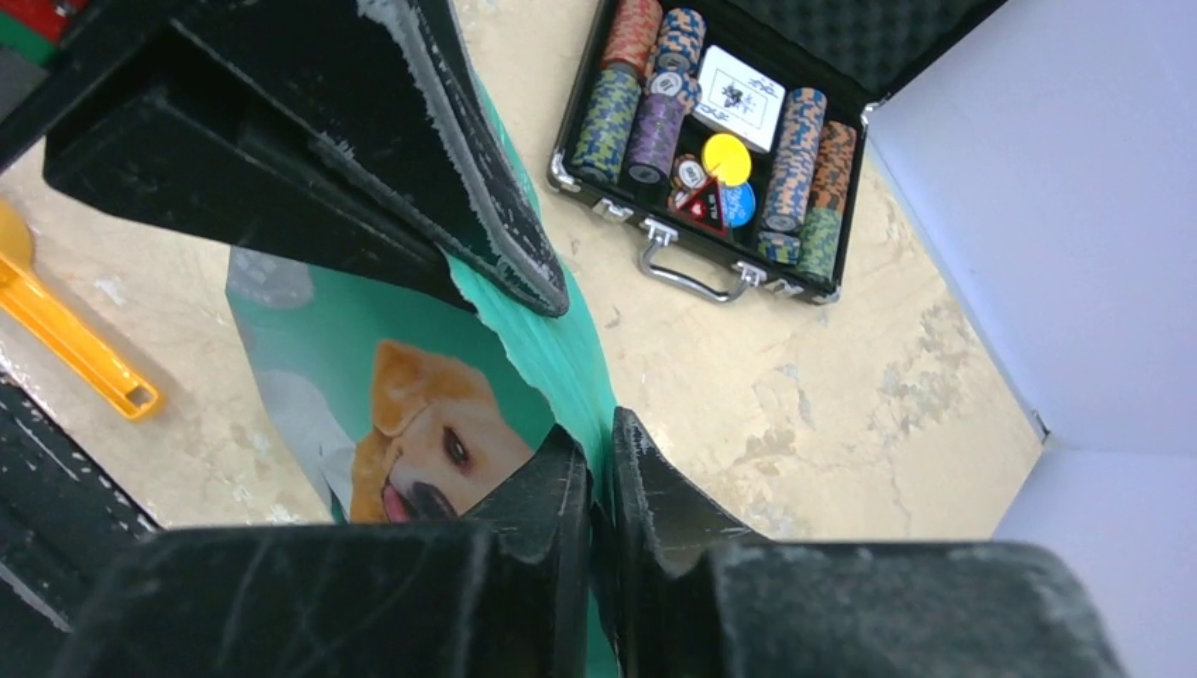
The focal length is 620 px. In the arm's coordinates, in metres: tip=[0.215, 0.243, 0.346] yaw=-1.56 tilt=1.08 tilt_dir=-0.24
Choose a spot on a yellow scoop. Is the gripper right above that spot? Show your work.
Yellow scoop: at (31, 304)
Where the gripper would land: (414, 470)
Gap right in the image ≈ -0.227 m
Gap up in the image ≈ 0.094 m
Image right, in the arm's axes = (cos(yaw), sin(yaw)) = (cos(-1.56), sin(-1.56)) = (0.011, -1.000)
Image up, in the arm's axes = (-sin(yaw), cos(yaw)) = (1.000, 0.011)
Move = gap right * image right + gap up * image up = -0.227 * (0.011, -1.000) + 0.094 * (1.000, 0.011) = (0.092, 0.228) m
New position = tip + move = (0.215, 0.243) + (0.092, 0.228) = (0.307, 0.471) m
Distance to move = sqrt(0.092^2 + 0.228^2) = 0.246 m
Lined up (within 0.02 m)? 0.246 >= 0.02, so no
